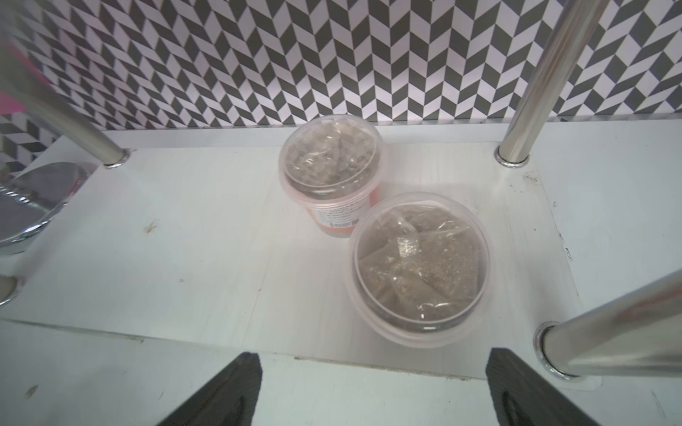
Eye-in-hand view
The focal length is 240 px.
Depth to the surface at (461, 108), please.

36.3 centimetres

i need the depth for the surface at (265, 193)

24.3 centimetres

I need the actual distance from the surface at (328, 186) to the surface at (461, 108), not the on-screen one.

30.8 centimetres

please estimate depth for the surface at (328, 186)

15.3 centimetres

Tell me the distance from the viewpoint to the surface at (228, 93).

39.3 centimetres

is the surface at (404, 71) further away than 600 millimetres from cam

no

